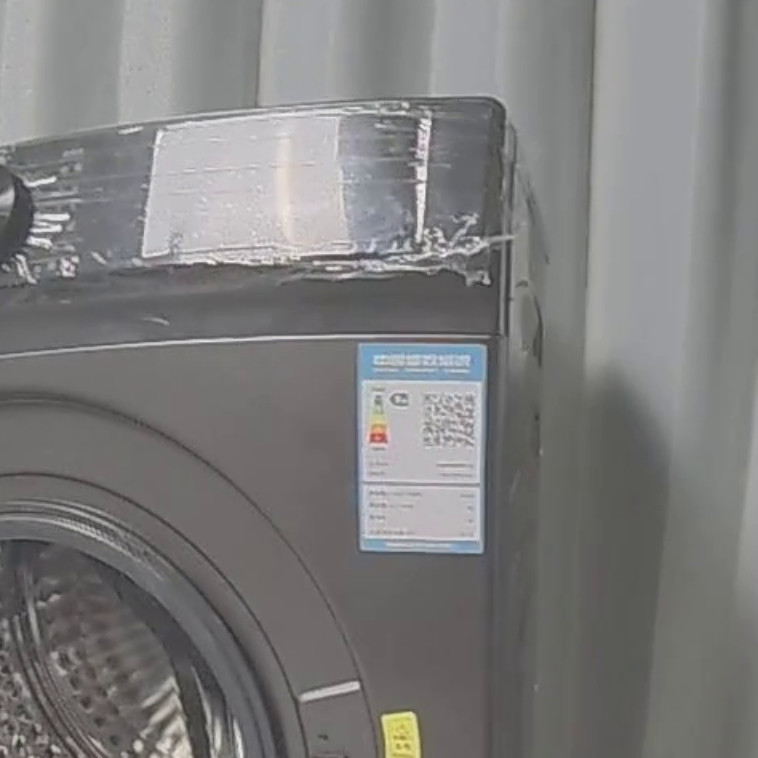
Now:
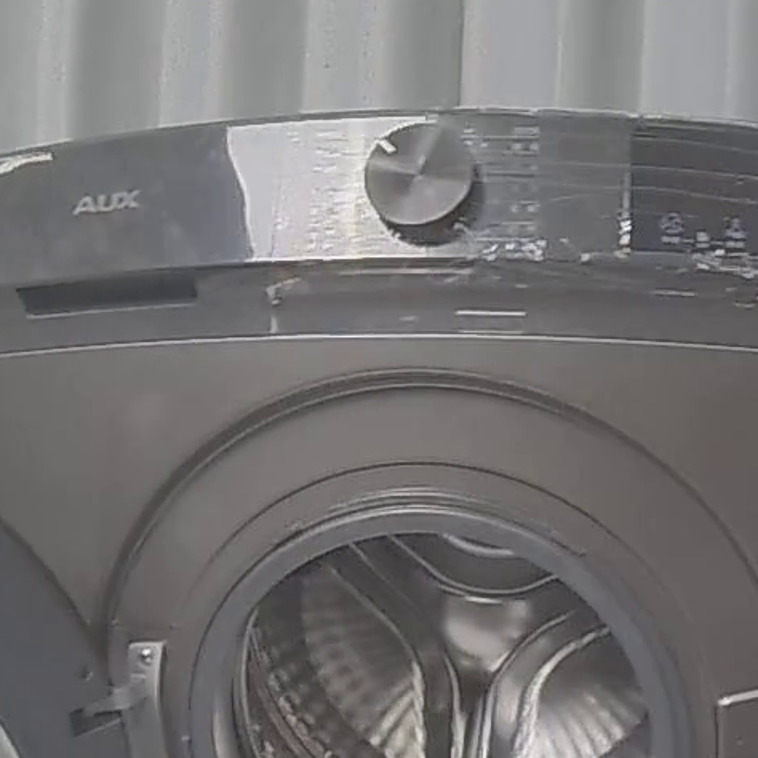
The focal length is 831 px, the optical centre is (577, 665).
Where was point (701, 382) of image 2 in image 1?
[229, 377]
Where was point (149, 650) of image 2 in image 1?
out of view
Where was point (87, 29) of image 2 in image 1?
out of view
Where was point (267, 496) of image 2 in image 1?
out of view
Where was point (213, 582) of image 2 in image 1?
out of view
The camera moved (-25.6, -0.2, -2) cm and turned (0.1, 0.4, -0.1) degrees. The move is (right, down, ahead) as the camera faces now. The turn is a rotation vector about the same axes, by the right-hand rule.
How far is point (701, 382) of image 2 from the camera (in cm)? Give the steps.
In image 1: (229, 377)
Lens distortion: too large to triangulate
Depth by eye: about 43.2 cm
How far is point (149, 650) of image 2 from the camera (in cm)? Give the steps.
In image 1: out of view, so can't triangulate
Depth by eye: about 49.6 cm
